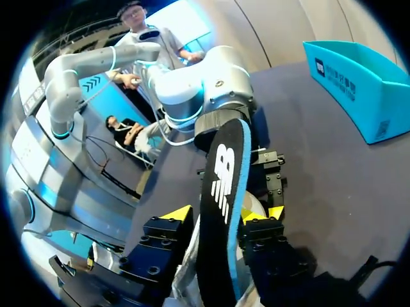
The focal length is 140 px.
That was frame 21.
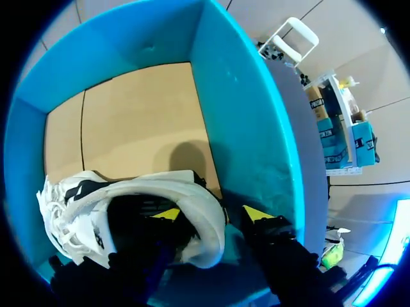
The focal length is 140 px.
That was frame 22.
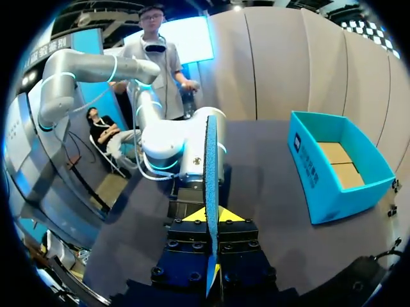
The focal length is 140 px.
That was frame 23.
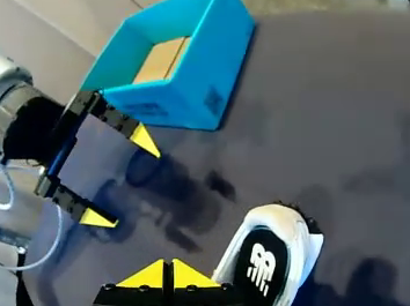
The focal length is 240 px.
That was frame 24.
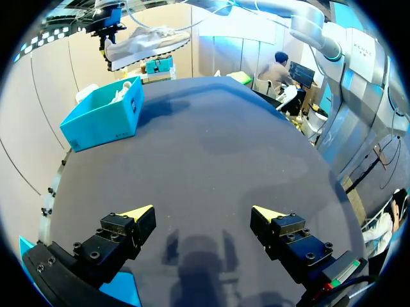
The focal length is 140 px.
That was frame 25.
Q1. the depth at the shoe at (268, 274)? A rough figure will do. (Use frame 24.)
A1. ~226 mm.

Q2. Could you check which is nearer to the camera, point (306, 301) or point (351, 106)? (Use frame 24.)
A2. Point (306, 301).

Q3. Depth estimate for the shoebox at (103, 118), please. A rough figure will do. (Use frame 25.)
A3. ~331 mm.

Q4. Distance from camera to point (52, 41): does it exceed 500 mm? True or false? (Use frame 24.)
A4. True.

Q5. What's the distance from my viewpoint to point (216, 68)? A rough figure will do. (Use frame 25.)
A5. ~1843 mm.

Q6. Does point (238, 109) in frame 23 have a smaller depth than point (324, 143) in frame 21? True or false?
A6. False.

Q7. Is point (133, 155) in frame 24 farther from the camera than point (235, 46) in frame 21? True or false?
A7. False.

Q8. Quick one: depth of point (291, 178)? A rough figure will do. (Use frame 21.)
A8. ~204 mm.

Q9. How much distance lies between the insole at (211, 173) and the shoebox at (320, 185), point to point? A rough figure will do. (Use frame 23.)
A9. ~283 mm.

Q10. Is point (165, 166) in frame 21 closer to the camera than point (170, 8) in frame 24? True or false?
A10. True.

